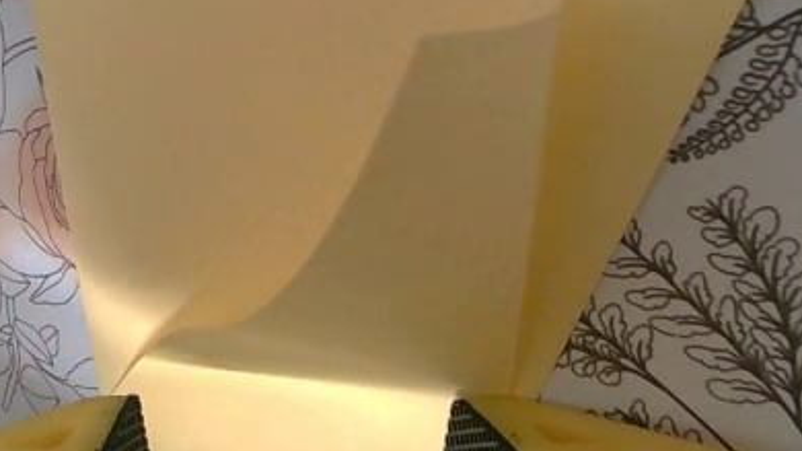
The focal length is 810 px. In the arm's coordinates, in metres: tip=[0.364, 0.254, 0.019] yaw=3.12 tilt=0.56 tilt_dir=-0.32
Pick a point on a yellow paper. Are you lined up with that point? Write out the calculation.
Yellow paper: pixel (330, 180)
Spot straight below the gripper: (335, 398)
Offset right in the picture ≈ 0.000 m
Offset up in the picture ≈ 0.029 m
Picture right, in the arm's axes = (cos(yaw), sin(yaw)) = (cos(3.12), sin(3.12)) = (-1.000, 0.022)
Picture up, in the arm's axes = (-sin(yaw), cos(yaw)) = (-0.022, -1.000)
Move = offset right · picture right + offset up · picture up = 0.000 · (-1.000, 0.022) + 0.029 · (-0.022, -1.000) = (-0.001, -0.029) m
Target = tip + move = (0.364, 0.254) + (-0.001, -0.029) = (0.363, 0.225) m
Distance to move = √((-0.001)² + (-0.029)²) = 0.029 m
Lined up (within 0.02 m)? 0.029 ≥ 0.02, so no
